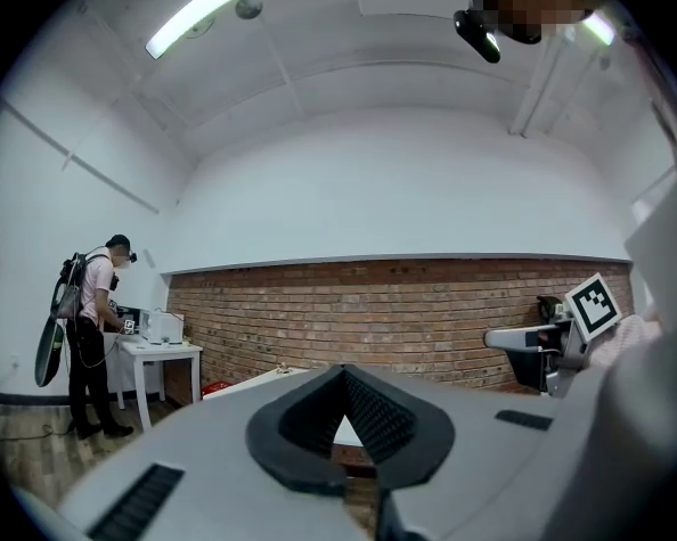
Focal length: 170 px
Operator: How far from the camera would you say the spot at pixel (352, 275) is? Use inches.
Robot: About 42.5 inches
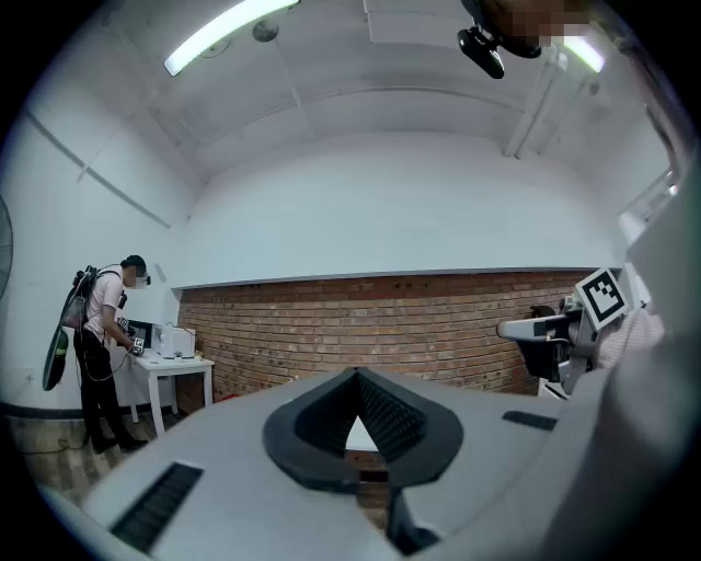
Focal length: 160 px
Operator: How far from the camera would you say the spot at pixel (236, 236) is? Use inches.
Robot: About 49.9 inches
